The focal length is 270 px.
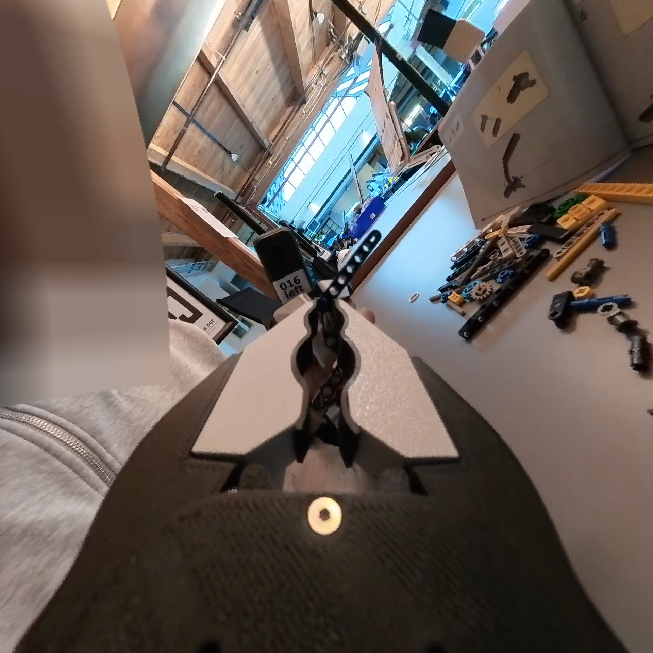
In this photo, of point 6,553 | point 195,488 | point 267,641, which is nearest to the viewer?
point 267,641

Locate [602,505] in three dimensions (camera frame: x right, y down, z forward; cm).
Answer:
(9.7, 6.3, 9.6)

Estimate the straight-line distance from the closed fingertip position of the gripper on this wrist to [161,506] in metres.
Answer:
0.115

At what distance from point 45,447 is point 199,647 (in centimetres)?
22.9

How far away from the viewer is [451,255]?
13.63 inches

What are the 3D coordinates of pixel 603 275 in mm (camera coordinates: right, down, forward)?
(157, -29, 155)

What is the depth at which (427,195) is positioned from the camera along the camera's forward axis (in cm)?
78.7

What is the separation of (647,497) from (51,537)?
27.6 centimetres

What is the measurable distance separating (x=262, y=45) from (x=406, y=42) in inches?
111.77

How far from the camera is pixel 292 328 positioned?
4.26 inches

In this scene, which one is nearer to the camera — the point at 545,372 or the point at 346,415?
the point at 346,415

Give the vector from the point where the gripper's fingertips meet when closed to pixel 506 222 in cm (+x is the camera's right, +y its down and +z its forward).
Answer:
(18.4, -9.1, 12.6)

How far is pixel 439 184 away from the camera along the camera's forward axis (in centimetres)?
77.6

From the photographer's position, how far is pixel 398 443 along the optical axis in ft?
0.218

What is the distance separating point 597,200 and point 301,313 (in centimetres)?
22.4

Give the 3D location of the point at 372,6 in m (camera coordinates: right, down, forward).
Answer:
(0.760, -5.317, 4.554)

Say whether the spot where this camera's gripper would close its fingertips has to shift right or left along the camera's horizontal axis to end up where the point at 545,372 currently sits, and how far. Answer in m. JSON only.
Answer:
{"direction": "right", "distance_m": 0.117}

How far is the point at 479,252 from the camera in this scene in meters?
0.290

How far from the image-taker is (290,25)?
365.1cm

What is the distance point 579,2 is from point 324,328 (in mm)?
268

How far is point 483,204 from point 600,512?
33.0 cm

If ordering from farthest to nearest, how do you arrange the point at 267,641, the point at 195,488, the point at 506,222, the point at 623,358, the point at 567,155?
the point at 506,222 > the point at 567,155 > the point at 623,358 > the point at 195,488 > the point at 267,641

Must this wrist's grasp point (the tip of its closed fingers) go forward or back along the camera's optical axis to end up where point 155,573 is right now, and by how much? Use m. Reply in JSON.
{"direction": "back", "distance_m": 0.110}

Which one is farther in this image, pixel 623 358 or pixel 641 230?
pixel 641 230

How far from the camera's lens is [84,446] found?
19.8cm

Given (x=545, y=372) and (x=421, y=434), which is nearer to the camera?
(x=421, y=434)

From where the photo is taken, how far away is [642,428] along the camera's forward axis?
100 mm
